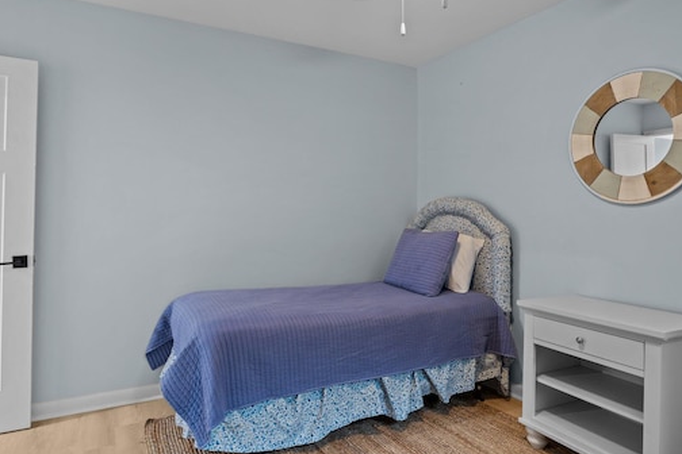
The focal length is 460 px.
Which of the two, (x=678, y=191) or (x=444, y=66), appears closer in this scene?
(x=678, y=191)

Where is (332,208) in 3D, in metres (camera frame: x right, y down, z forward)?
(-0.07, -0.15, 3.68)

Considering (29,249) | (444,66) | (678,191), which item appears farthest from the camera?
(444,66)

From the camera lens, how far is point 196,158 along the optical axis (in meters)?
3.16

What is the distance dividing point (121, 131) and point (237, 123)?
76 centimetres

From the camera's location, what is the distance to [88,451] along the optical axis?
2351 mm

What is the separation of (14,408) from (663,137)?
12.2 ft

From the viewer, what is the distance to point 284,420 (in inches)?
90.9

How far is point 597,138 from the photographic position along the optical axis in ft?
8.38

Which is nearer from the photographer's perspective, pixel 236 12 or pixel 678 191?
pixel 678 191

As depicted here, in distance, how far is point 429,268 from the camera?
3.05 metres

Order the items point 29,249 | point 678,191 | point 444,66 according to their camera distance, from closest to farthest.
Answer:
point 678,191 → point 29,249 → point 444,66

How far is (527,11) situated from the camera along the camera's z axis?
2.89m

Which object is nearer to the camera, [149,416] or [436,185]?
[149,416]

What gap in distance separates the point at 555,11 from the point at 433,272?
70.3 inches

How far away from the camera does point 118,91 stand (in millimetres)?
2899

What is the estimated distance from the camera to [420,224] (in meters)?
3.74

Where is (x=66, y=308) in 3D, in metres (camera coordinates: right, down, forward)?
(-1.66, 0.50, 2.82)

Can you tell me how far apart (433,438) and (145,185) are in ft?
7.57

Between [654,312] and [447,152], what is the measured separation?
75.4 inches

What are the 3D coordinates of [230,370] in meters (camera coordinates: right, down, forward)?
(-0.51, 0.66, 2.16)

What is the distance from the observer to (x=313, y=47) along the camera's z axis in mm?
3536

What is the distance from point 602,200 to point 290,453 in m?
2.14
